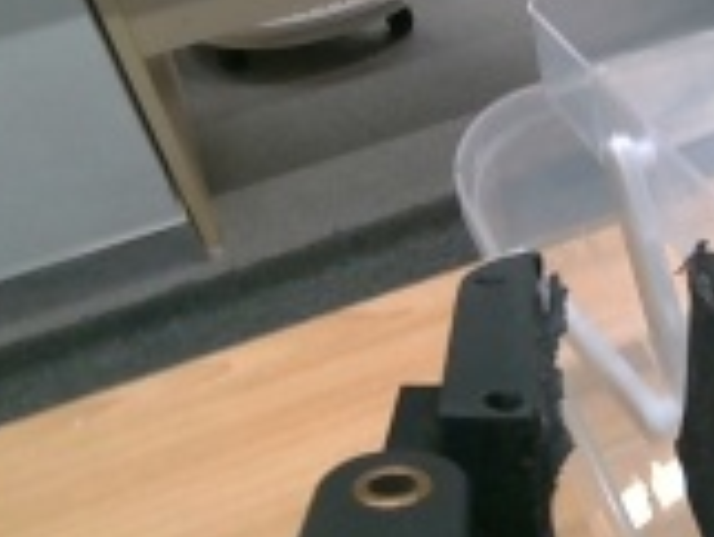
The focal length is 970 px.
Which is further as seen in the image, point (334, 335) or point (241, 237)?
point (241, 237)

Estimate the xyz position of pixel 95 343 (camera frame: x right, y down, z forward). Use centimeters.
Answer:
(-36.1, 10.7, 144.0)

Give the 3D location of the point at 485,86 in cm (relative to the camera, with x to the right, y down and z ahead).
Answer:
(23.6, -32.9, 173.4)

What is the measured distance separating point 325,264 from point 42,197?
39.7 centimetres

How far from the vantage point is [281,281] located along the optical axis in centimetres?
144.8

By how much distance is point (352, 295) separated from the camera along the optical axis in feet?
4.569

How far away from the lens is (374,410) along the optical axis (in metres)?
0.408

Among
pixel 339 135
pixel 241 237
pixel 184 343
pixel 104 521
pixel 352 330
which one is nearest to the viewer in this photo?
pixel 104 521

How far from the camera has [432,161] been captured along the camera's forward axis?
5.236 ft

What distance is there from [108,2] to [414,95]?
0.618 meters

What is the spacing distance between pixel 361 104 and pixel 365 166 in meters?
0.203

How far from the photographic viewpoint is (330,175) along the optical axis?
64.18 inches

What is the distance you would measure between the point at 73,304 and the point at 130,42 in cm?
41.3

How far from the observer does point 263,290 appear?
1446 mm

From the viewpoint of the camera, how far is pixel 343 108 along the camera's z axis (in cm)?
178.4

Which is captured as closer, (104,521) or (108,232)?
(104,521)

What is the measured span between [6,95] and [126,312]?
343 mm

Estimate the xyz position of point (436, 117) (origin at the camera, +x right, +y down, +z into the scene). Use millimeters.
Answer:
(144, -264, 1693)

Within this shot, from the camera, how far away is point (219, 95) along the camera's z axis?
191.7 centimetres

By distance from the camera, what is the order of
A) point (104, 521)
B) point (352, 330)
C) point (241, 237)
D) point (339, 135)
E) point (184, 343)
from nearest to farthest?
point (104, 521) → point (352, 330) → point (184, 343) → point (241, 237) → point (339, 135)

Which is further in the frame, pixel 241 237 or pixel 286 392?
pixel 241 237

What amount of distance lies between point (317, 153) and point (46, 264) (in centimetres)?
47.0

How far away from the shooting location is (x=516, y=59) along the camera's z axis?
1.783 metres
